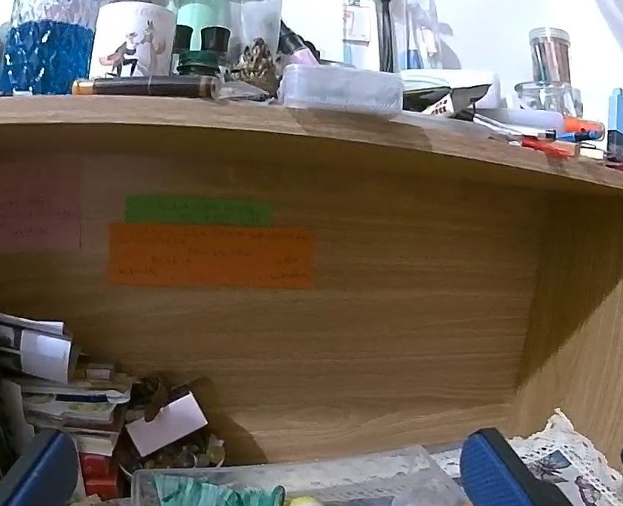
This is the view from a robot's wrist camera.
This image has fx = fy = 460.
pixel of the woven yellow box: No woven yellow box in view.
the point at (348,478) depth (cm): 40
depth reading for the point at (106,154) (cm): 41
